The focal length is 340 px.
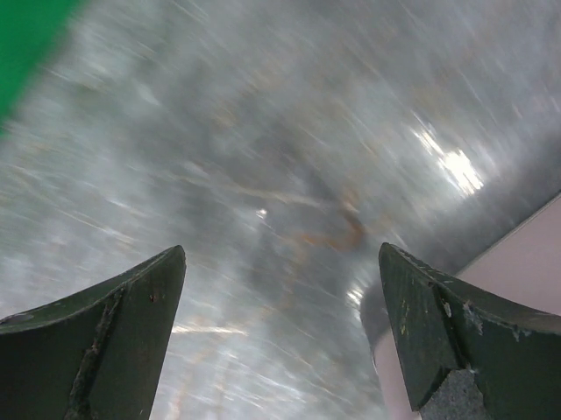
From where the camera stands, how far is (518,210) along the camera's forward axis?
151mm

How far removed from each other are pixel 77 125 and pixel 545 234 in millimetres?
220

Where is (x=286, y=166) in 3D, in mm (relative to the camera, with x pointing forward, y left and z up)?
(159, 0, 21)

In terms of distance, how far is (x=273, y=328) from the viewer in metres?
0.180

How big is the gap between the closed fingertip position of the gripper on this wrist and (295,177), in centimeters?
3.7

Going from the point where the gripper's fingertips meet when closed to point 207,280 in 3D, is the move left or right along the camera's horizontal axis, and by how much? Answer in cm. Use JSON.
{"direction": "left", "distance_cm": 3.9}

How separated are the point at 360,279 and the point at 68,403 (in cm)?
12.9

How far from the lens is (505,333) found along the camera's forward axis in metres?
0.065

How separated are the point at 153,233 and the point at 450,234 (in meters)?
0.143

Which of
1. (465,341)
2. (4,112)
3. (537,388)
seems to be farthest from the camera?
(4,112)

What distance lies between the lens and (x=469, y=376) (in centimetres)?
7.7

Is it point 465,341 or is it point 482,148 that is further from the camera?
point 482,148

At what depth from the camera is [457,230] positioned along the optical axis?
15.5 centimetres

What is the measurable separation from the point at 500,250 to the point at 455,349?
0.300ft

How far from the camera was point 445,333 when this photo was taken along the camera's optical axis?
0.289ft

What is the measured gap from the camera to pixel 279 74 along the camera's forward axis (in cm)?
15.0

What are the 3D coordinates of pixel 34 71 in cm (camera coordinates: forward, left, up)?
(15.8, 11.7, 6.5)

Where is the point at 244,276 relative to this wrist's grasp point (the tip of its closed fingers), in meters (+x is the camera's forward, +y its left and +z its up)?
(0.025, 0.019, -0.014)

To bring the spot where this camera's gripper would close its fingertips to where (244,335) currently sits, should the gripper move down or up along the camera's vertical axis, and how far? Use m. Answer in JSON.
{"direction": "down", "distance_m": 0.048}

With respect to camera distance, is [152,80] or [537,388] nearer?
[537,388]

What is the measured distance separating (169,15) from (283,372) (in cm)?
18.3

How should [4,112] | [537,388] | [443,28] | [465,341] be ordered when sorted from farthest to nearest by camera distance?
[4,112], [443,28], [465,341], [537,388]

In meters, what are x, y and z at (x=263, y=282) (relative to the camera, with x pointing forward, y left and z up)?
(0.174, 0.011, -0.036)

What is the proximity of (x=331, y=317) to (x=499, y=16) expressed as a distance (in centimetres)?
15.2

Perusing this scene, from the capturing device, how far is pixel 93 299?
88mm

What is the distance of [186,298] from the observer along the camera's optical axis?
180 millimetres

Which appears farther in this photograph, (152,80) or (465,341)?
(152,80)
